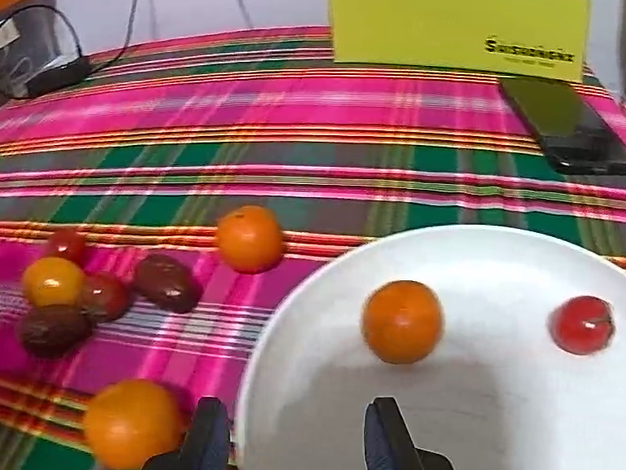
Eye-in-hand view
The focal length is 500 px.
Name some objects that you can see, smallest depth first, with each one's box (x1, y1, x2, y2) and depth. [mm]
- red cherry tomato: [549, 296, 615, 355]; 189 mm
- orange fruit: [361, 280, 444, 364]; 195 mm
- brown date: [17, 305, 94, 358]; 236 mm
- brown date: [79, 274, 131, 323]; 248 mm
- brown date: [133, 253, 201, 313]; 252 mm
- orange fruit: [21, 256, 84, 307]; 253 mm
- orange fruit: [215, 205, 285, 274]; 254 mm
- red cherry tomato: [48, 229, 86, 266]; 286 mm

